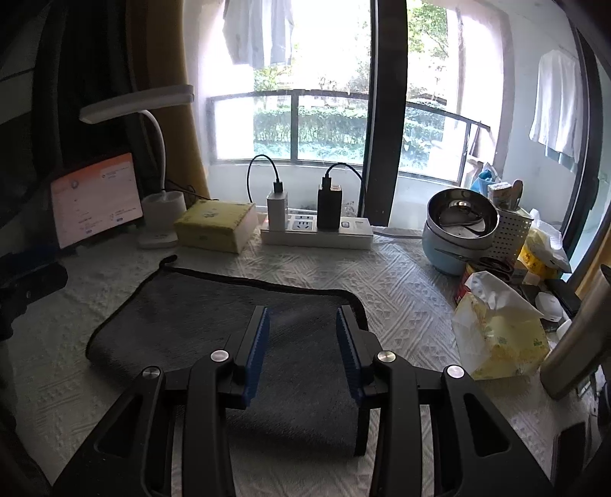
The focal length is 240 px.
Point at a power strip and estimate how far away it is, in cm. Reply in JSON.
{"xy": [355, 233], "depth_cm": 38.5}
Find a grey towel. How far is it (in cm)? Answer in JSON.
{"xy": [181, 314], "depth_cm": 24.6}
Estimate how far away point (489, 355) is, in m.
0.153
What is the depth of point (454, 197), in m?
0.322
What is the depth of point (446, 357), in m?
0.205
